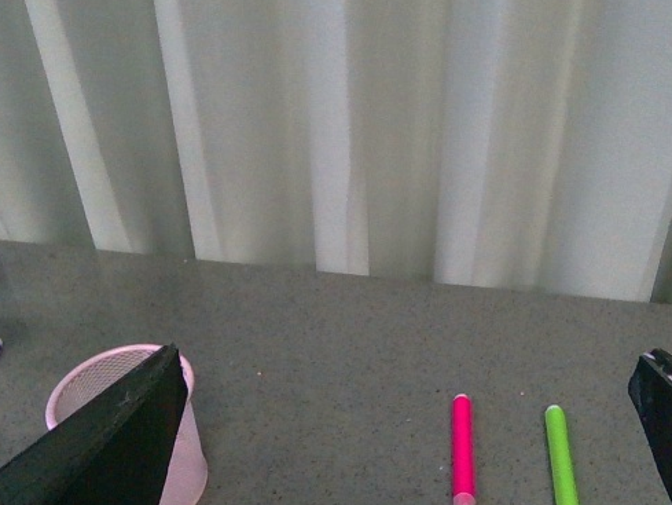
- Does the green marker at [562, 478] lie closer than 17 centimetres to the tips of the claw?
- nope
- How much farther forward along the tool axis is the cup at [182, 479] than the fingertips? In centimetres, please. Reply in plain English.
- The fingertips would draw level with the cup at [182, 479] after a forward move of 16.7 centimetres.
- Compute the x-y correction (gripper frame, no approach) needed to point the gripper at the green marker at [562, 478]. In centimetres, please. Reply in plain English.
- The alignment correction needed for the green marker at [562, 478] in the gripper's frame is 14.2 centimetres to the right and 27.5 centimetres down.
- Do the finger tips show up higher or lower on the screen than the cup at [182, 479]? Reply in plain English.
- In the photo, the finger tips appear higher than the cup at [182, 479].
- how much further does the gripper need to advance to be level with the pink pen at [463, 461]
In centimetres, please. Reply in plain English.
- Ignoring sideways offset, the pink pen at [463, 461] is ahead of the fingertips along the gripper's pointing direction by 19.7 centimetres.
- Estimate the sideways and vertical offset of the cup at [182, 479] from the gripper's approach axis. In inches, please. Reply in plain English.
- Aligning the claw with the cup at [182, 479] in the gripper's frame takes 5.0 inches to the left and 10.2 inches down.
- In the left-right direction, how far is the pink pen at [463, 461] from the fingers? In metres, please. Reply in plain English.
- The lateral move that lines the hand up with the pink pen at [463, 461] is 0.074 metres to the right.
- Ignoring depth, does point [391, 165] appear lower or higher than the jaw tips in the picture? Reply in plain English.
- In the picture, point [391, 165] appears higher than the jaw tips.
